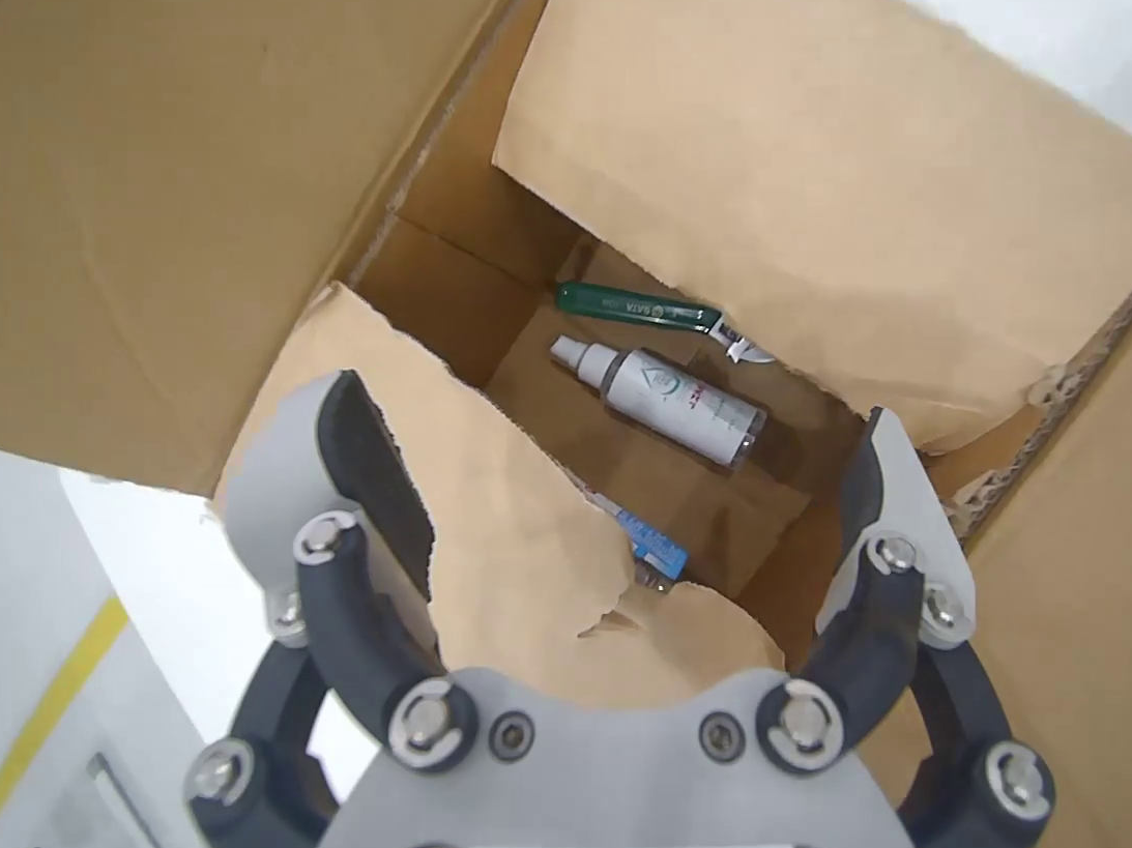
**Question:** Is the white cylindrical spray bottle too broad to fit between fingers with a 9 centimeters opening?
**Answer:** no

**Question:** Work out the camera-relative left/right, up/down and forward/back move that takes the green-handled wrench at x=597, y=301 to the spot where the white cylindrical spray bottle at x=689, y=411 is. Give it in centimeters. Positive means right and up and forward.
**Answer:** [5.5, -7.0, -4.1]

